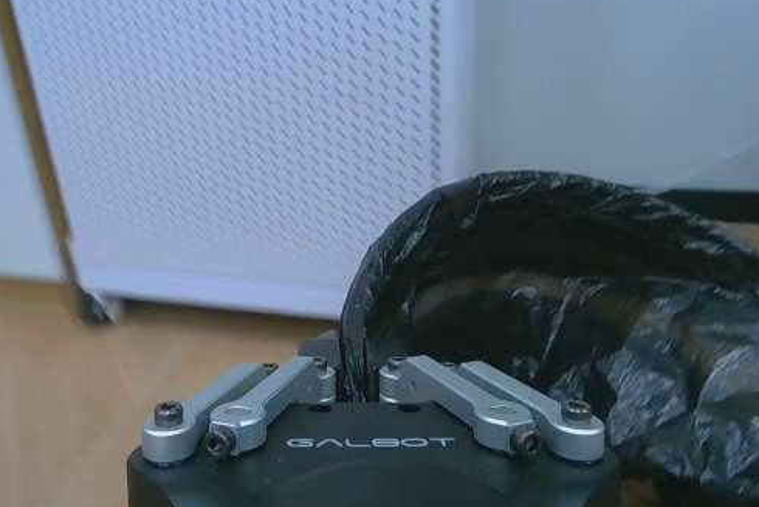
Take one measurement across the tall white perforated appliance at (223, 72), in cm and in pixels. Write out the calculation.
Actual size ≈ 55.8 cm
Edge pixels: (31, 72), (474, 72)
Apparent size = 474 - 31 = 443 px
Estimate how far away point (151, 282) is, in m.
0.875
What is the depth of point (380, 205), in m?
0.720
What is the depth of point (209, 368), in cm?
81.1
